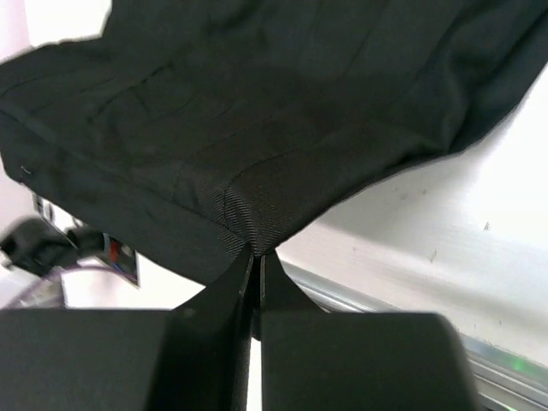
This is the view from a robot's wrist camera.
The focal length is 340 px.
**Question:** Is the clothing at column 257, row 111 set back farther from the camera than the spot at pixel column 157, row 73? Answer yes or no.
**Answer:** no

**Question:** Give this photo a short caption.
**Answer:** Gripper holding dark fabric

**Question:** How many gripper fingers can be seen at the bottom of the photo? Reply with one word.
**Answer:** Two

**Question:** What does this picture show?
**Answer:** A black gripper is pinching a piece of dark, creased fabric above a white surface, with some blurry dark items off to the left.

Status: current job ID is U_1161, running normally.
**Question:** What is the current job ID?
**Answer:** The current job ID is U_1161.

